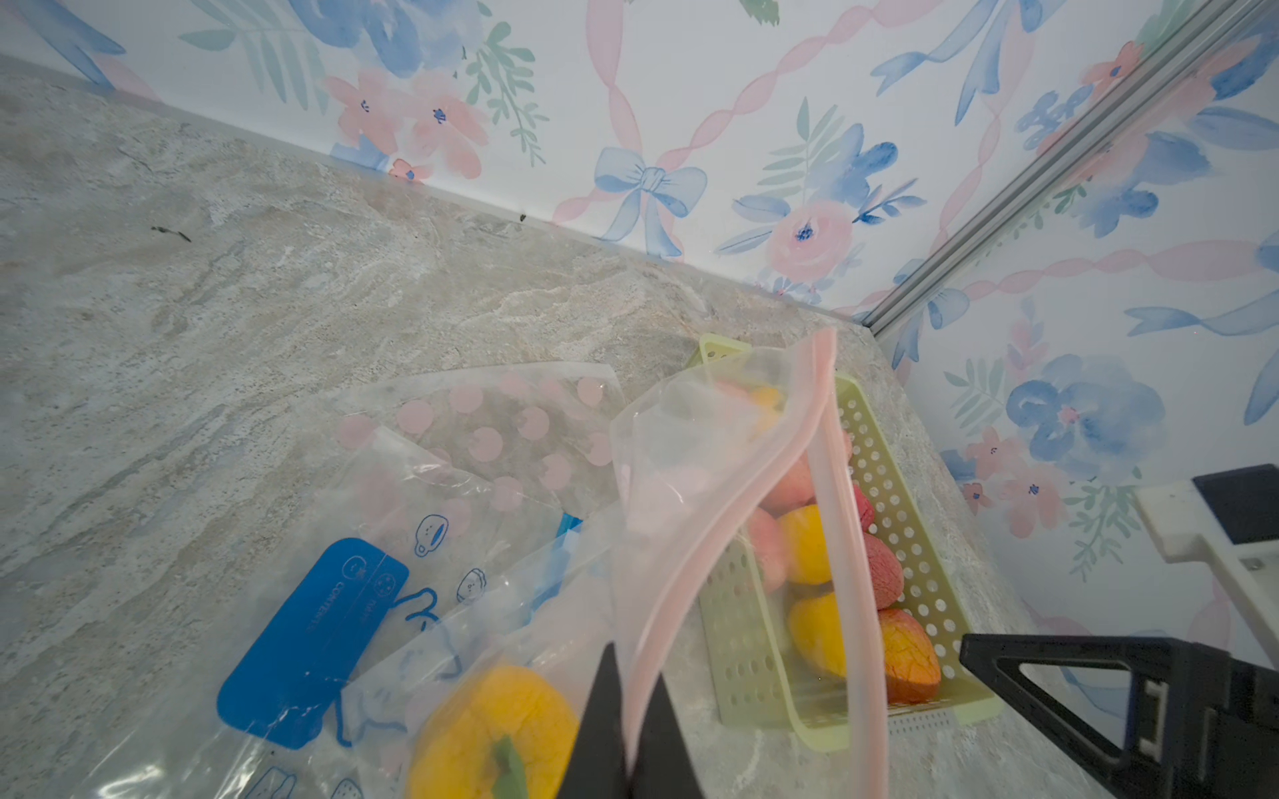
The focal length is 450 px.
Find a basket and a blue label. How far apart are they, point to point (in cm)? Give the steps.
Basket: at (770, 692), depth ≈ 27.6 cm
Blue label: at (277, 694), depth ≈ 22.1 cm
Difference in the image plane ≈ 26.2 cm
Depth difference = 27.6 - 22.1 = 5.5 cm
Distance = √(difference in the image plane² + depth difference²) = √(26.2² + 5.5²) = 26.8 cm
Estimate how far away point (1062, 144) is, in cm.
59.0
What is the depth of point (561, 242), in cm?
52.4
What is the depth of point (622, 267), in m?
0.552
